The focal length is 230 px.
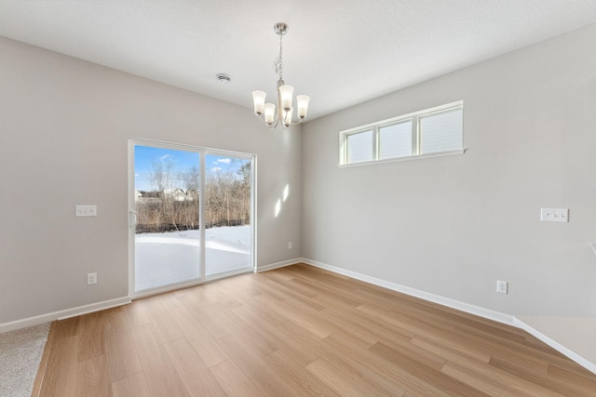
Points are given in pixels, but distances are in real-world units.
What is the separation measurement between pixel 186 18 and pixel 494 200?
3.57m

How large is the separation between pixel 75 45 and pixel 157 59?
736 mm

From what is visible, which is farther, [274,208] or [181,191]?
[274,208]

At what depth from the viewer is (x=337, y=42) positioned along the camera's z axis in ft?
7.63

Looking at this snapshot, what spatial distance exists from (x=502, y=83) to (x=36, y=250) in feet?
17.2

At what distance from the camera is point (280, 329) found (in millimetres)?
2361

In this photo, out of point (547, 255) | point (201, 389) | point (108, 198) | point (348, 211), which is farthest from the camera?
point (348, 211)

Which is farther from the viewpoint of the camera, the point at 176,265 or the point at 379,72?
the point at 176,265

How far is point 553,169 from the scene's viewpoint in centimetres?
225

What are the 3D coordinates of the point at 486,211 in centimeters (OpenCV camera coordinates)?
(212, 15, 261)

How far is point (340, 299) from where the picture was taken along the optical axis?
120 inches

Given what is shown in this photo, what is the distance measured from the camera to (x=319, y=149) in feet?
14.8

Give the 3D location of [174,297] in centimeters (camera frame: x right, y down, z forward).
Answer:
(-164, 132, 308)

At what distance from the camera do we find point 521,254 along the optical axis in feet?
7.90

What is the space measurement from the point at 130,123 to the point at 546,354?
16.2 ft

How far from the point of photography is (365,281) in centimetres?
375

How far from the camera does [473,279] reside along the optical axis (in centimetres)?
270

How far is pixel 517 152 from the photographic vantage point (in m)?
2.43

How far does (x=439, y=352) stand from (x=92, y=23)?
4.24 m

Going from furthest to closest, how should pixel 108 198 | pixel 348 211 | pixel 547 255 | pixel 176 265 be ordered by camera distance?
pixel 348 211 > pixel 176 265 > pixel 108 198 > pixel 547 255

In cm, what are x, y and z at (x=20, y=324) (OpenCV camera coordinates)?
(-278, 127, 233)

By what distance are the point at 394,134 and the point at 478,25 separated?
61.3 inches

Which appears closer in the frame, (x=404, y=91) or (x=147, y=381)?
(x=147, y=381)
